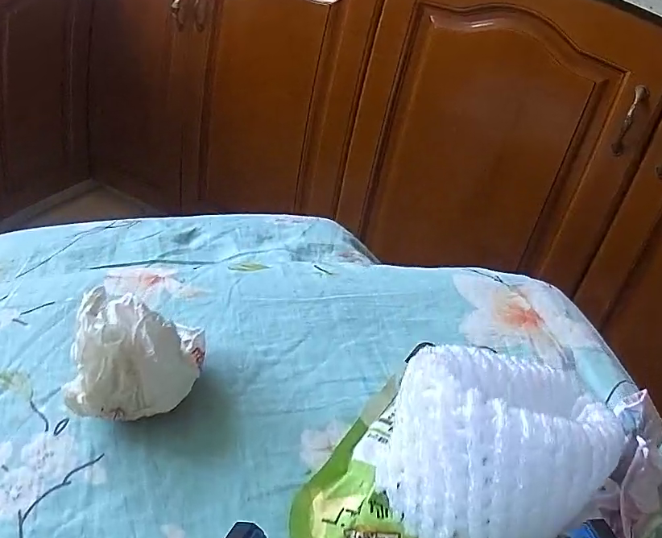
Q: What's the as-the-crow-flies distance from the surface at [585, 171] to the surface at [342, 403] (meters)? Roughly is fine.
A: approximately 0.55 meters
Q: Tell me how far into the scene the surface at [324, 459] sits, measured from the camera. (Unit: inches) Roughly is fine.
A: approximately 8 inches
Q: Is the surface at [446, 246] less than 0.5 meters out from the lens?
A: no
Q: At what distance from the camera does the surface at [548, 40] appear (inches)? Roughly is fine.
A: approximately 23 inches
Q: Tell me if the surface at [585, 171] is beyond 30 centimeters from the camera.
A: yes
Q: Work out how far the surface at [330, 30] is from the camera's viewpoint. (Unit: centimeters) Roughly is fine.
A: approximately 78 centimeters
